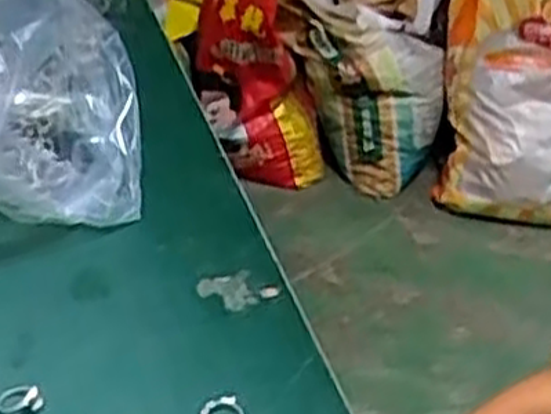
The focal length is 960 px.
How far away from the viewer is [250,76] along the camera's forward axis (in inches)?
73.98

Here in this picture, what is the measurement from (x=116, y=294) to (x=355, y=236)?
1.392 meters

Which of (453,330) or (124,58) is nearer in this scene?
(124,58)

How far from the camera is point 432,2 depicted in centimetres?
213.8

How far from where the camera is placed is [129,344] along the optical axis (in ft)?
1.660

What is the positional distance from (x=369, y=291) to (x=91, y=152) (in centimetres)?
117.2

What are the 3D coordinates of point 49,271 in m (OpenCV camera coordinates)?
(-0.132, 0.037, 0.557)

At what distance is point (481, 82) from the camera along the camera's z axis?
1.921m

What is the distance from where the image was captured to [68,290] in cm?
54.4

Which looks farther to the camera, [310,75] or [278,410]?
[310,75]

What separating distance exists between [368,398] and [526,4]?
2.729ft

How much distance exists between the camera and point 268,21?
1783 mm

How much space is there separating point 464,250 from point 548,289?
0.185m

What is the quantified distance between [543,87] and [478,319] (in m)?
0.485

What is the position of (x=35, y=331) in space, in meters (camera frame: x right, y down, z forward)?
(-0.128, 0.066, 0.509)

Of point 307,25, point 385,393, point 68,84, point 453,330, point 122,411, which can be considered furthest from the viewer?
point 307,25

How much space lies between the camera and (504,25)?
74.65 inches

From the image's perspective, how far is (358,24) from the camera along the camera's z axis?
75.28 inches

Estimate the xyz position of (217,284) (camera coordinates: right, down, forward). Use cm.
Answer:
(-3.3, 4.5, 55.3)

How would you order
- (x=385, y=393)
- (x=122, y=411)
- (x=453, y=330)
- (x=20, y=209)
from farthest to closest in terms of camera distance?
(x=453, y=330), (x=385, y=393), (x=20, y=209), (x=122, y=411)

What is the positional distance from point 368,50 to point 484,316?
575 mm

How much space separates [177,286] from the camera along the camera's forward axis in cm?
54.9

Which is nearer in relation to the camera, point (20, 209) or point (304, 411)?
point (304, 411)
